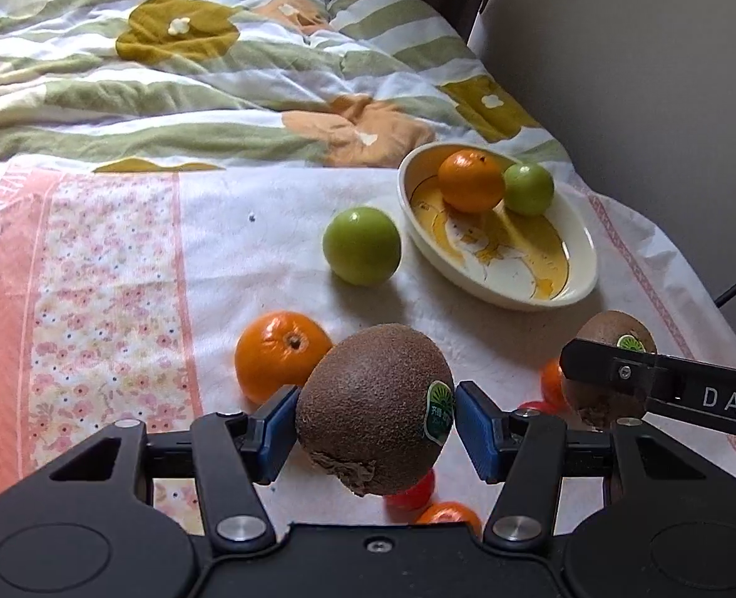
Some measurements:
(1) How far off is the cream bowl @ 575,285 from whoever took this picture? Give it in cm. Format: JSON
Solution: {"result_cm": 39}
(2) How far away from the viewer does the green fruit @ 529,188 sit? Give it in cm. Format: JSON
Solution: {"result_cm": 42}
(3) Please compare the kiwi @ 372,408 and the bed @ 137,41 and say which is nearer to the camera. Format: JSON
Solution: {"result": "kiwi"}
